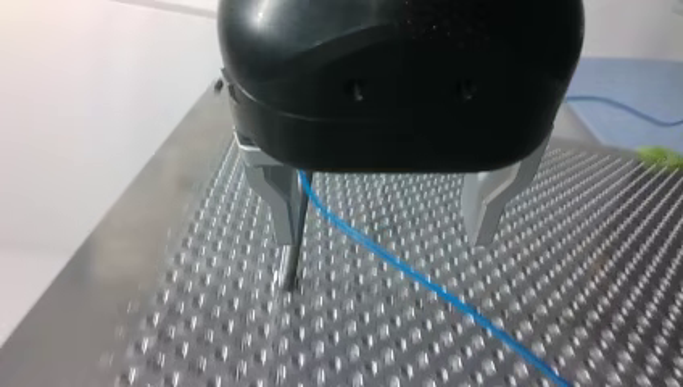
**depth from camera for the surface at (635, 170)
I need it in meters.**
Approximately 0.716 meters

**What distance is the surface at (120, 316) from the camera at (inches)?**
Approximately 10.5 inches

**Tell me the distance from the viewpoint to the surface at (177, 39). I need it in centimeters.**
Approximately 113.0 centimeters

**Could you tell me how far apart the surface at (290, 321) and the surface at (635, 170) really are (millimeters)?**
Approximately 635 millimeters

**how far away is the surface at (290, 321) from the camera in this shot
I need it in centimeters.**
Approximately 28.8 centimeters

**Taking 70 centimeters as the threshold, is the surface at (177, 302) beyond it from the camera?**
No

